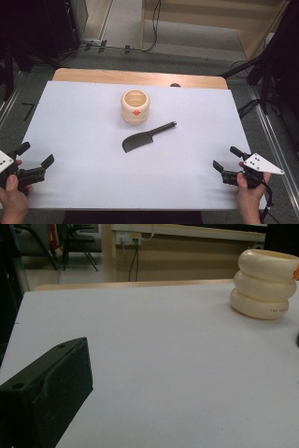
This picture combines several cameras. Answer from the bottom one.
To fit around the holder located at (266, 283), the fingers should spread 3.9 inches.
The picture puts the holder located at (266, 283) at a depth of 12.9 inches.
